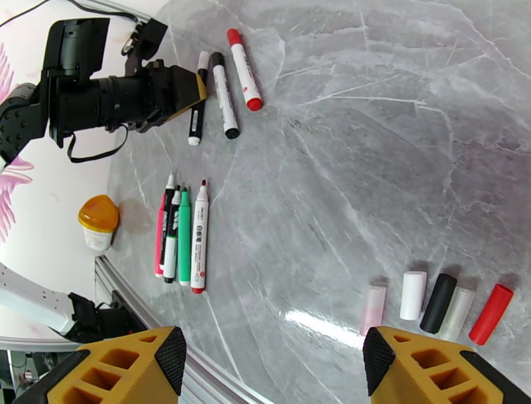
**If the white cap at (413, 289) shifted slightly right in the frame, would the horizontal distance between the white cap at (413, 289) and the black cap at (216, 58) shrink?**
no

**In a depth image where larger numbers mean farther from the camera, which would have the smaller value, the black cap at (216, 58) or the red pen cap at (500, 298)?**
the red pen cap

**To shove the red pen cap at (500, 298) toward the middle of the image, which side of it do you press on, right or left?**
right

**Reading the image line by line, starting at the top like a page of text, which of the black cap at (216, 58) or the white cap at (413, 289) comes later?**
the white cap

**Suppose you list the objects from nearest to farthest relative to the camera. Is the black cap at (216, 58) listed later than the red pen cap at (500, 298)?**
yes

**To slide the white cap at (413, 289) to the horizontal centre of the photo, which way should it move, right or left?**
left

